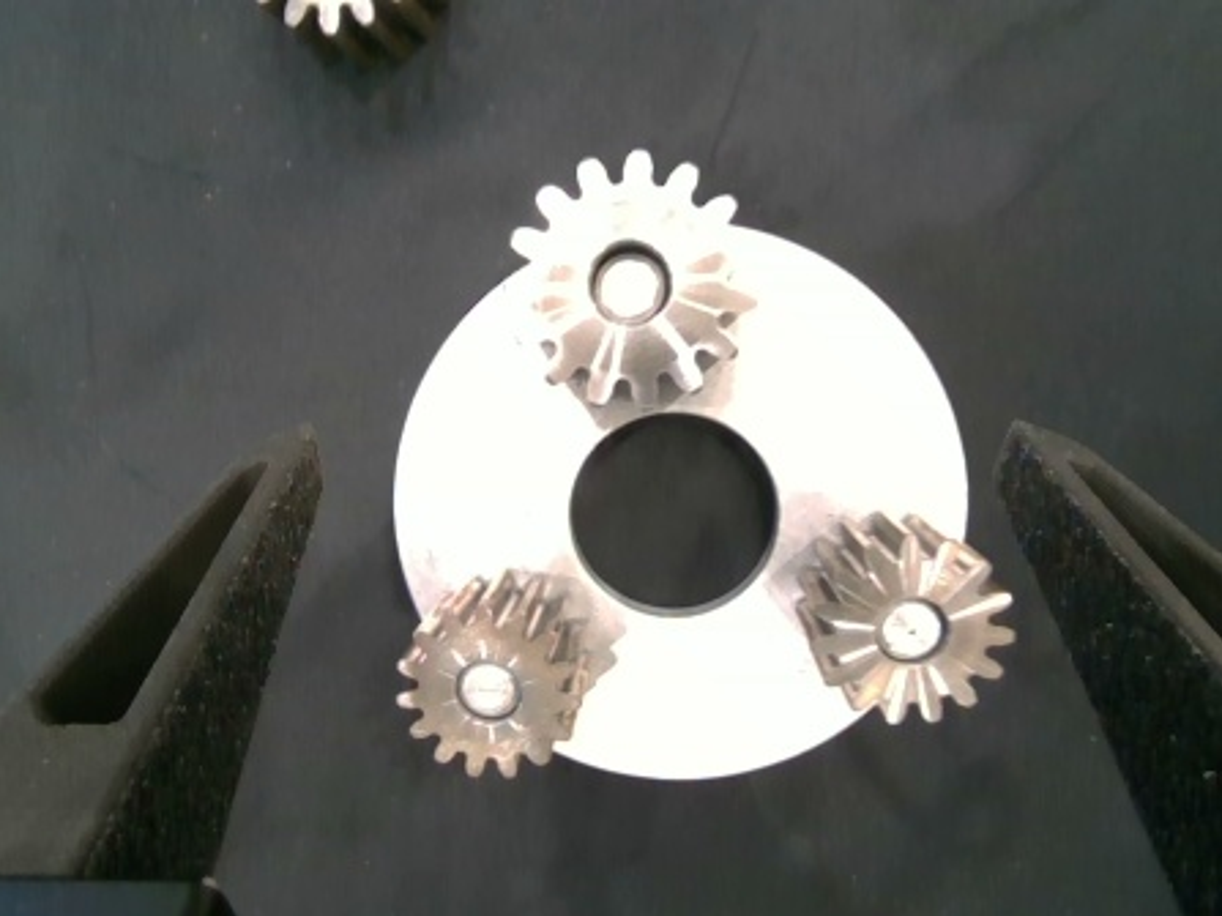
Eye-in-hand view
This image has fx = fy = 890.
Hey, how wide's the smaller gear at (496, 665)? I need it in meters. Around 0.040 m, I'd say.
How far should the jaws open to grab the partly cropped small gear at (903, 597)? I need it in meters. It measures about 0.043 m.
